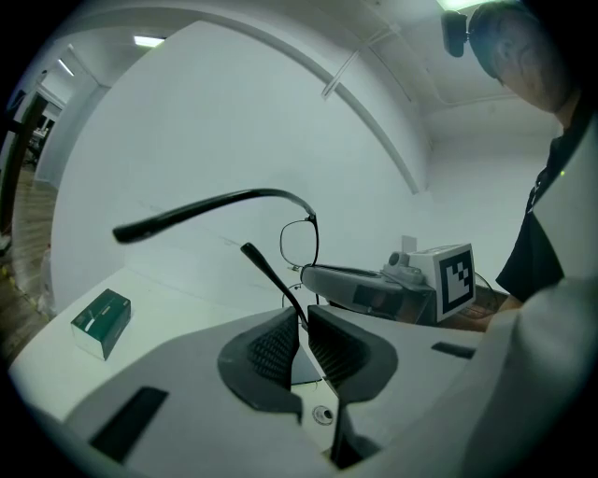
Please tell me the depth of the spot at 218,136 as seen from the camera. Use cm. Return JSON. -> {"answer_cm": 45.9}
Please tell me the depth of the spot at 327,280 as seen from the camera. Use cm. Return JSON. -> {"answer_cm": 14.2}
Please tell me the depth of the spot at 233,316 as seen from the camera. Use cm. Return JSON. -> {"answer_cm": 58.8}
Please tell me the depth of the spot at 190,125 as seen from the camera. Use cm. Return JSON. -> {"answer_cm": 39.5}
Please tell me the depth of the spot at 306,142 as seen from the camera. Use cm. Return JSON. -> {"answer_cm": 63.4}
